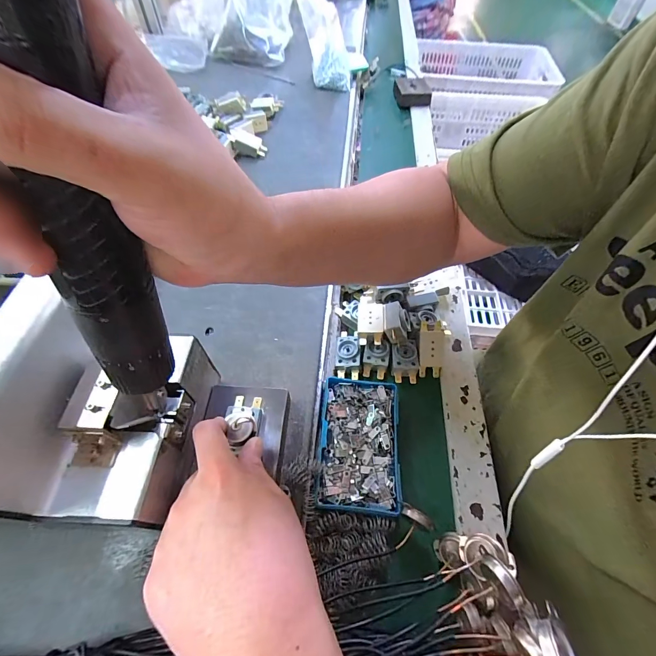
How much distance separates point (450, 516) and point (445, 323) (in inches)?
7.94

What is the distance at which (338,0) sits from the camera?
1174mm

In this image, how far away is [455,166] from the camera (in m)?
0.271

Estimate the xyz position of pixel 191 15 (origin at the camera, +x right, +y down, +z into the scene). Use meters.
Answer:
(-0.295, -0.675, 0.725)

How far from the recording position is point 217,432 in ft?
0.716

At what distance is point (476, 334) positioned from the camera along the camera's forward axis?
64.3 centimetres

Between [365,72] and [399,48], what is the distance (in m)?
1.017

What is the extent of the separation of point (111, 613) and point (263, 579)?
0.160 metres

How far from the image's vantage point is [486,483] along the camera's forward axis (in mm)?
300

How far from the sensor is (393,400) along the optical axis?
1.055 feet

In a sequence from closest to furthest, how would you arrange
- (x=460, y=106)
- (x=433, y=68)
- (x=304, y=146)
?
(x=304, y=146) < (x=460, y=106) < (x=433, y=68)

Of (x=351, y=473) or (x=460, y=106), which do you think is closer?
(x=351, y=473)

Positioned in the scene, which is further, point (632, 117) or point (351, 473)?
point (351, 473)

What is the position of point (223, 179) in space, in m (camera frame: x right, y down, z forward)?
(-0.038, -0.053, 0.121)

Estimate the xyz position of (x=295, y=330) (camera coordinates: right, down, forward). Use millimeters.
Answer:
(-34, 3, 352)

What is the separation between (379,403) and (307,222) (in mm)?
203

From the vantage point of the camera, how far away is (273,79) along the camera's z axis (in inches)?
27.68

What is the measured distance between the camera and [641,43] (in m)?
0.188

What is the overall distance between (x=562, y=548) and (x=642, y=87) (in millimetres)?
318

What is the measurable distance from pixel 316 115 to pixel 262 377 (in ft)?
1.718

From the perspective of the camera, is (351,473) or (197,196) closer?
(197,196)

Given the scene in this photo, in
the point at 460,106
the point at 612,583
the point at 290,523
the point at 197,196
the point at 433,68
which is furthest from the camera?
the point at 433,68

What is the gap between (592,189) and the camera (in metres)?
0.214
